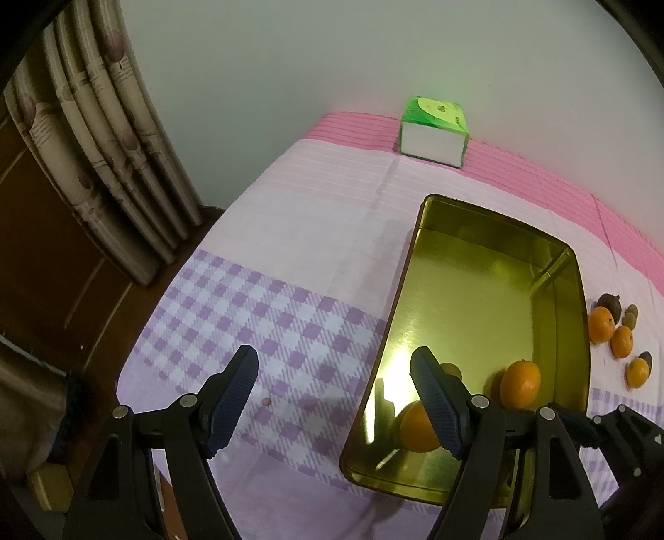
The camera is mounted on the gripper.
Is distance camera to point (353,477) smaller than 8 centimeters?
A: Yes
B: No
B

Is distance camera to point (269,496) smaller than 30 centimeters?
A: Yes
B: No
A

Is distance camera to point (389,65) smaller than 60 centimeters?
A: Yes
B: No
A

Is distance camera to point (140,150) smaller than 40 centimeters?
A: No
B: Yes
A

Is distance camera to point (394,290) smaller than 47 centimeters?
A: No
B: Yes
B

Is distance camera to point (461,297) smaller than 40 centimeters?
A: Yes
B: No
A

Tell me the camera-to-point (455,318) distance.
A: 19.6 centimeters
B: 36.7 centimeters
A

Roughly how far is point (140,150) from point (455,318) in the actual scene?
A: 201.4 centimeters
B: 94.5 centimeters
B

